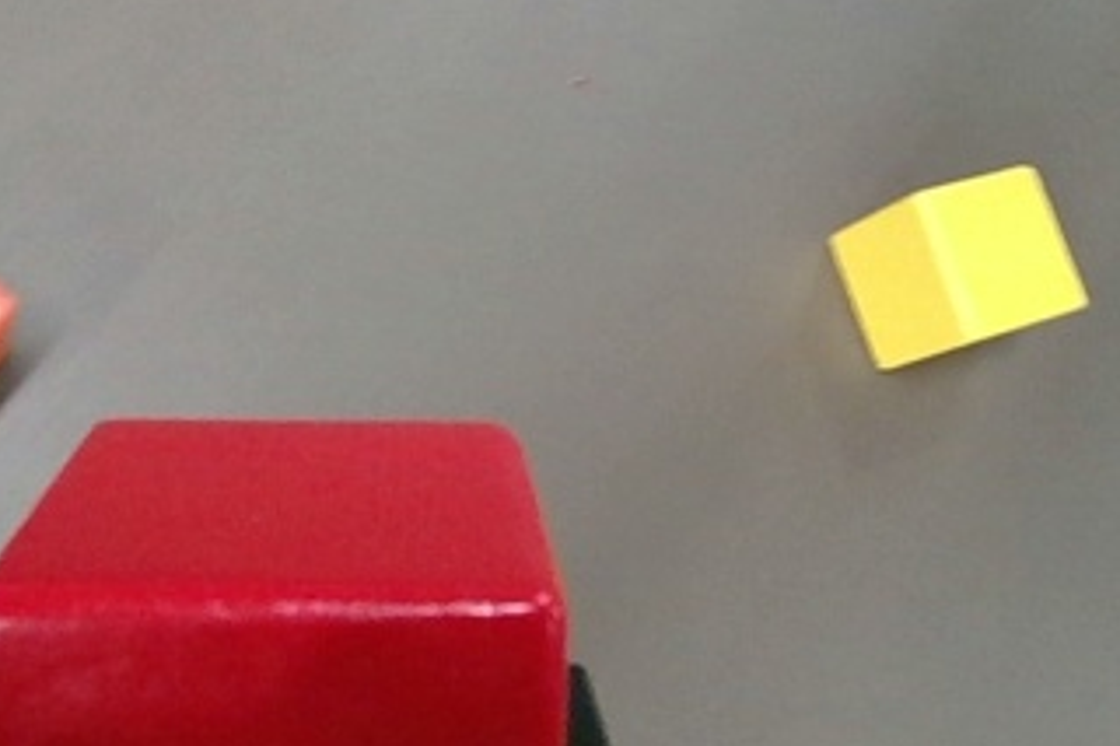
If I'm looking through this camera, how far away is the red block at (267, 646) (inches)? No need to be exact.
4 in or so.
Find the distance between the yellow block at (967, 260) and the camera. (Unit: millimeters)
Depth: 423 mm.
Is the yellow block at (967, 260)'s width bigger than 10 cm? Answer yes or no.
No.
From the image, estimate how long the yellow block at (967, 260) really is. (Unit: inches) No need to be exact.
3 in or so.
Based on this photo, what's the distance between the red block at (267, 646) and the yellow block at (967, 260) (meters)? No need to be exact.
Close to 0.37 m.
